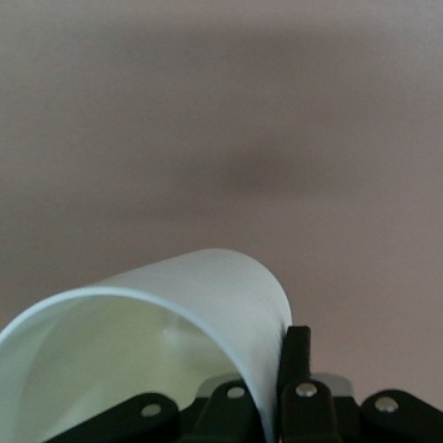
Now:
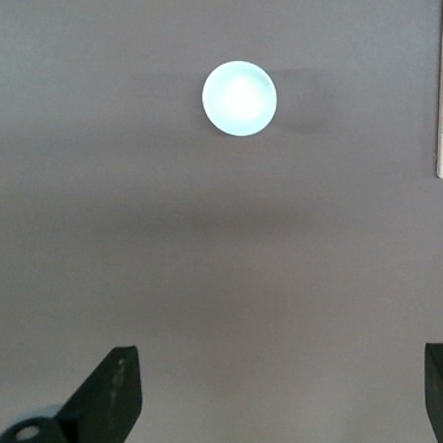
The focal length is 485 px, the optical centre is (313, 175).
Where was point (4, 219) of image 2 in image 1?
out of view
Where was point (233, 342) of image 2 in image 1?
out of view
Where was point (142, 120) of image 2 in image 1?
[161, 160]
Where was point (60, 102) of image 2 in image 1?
[47, 127]
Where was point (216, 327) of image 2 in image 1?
hidden
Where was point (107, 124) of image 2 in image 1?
[112, 161]
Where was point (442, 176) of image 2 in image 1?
out of view
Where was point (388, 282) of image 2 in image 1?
out of view
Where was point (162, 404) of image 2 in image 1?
out of view
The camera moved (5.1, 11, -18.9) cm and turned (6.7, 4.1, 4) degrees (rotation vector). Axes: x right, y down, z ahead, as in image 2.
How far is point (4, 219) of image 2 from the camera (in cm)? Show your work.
Match in image 1: out of view, so can't triangulate
Depth by eye ≈ 61.0 cm
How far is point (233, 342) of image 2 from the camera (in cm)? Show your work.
Match in image 1: out of view, so can't triangulate
Depth by eye ≈ 62.9 cm
